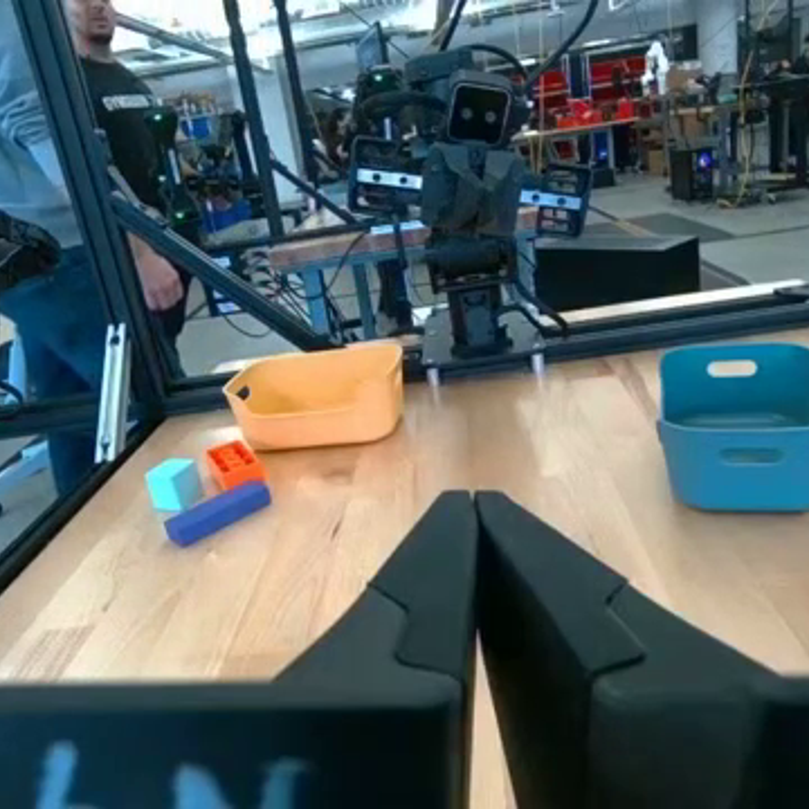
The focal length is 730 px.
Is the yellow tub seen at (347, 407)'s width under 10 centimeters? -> No
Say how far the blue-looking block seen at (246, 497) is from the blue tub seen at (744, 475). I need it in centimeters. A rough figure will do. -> 34 centimeters
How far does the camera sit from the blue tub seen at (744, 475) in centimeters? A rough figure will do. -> 42 centimeters
